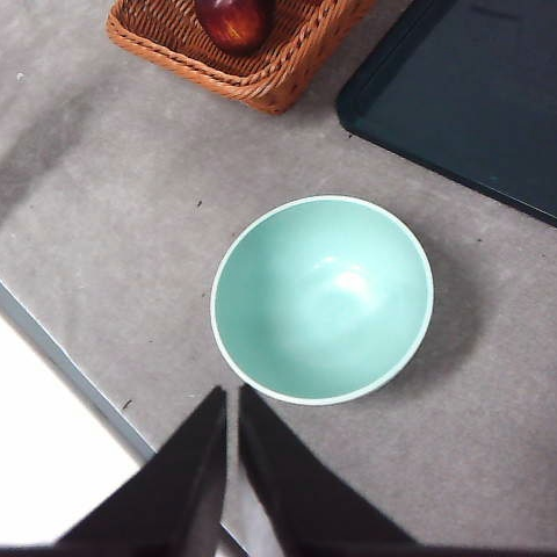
What does the teal bowl measure across? Round it.
About 12 cm
Camera-to-dark red fruit range? Round it.
About 40 cm
